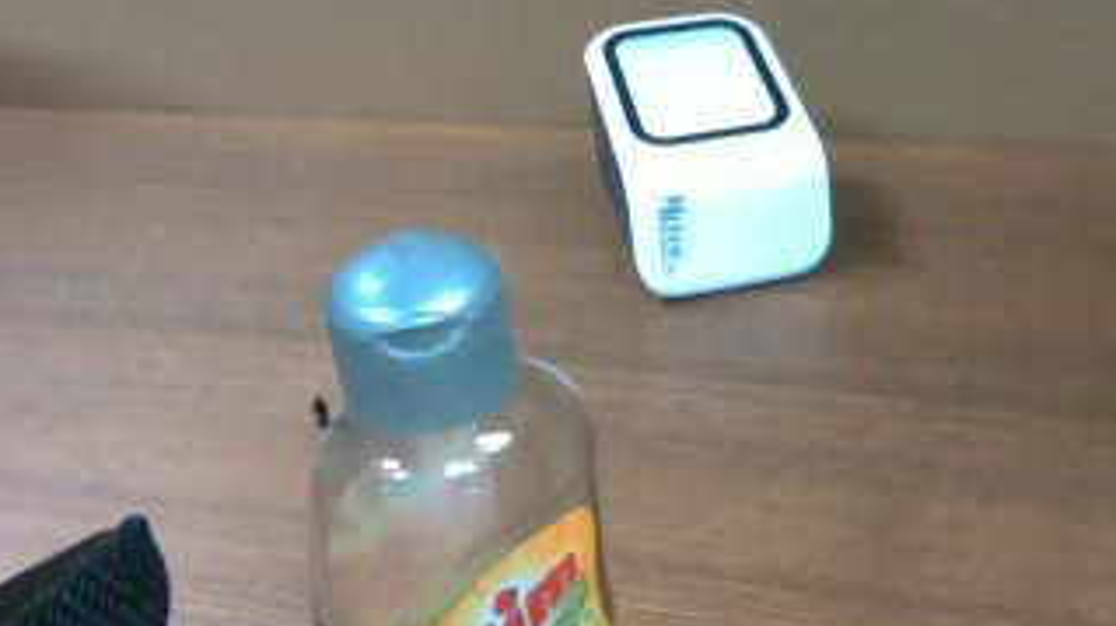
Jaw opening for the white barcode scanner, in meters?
0.094 metres

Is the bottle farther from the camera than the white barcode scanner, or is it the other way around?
the white barcode scanner

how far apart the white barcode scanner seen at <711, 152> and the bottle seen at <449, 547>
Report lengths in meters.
0.296 metres

